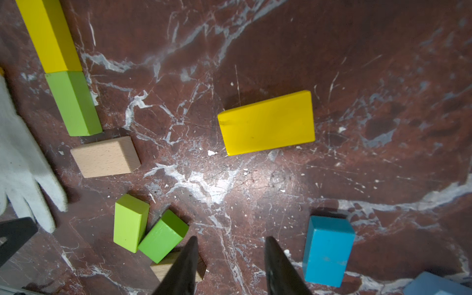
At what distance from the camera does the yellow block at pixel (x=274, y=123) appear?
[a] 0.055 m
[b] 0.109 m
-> b
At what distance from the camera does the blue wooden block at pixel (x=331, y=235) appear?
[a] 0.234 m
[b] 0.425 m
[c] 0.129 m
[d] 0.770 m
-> c
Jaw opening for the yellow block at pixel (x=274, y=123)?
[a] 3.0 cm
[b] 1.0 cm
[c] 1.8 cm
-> a
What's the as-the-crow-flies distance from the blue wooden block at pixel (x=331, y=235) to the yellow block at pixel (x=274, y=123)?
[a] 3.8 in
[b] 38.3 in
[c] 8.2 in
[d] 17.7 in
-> a
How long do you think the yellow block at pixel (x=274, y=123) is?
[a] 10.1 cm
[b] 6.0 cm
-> b
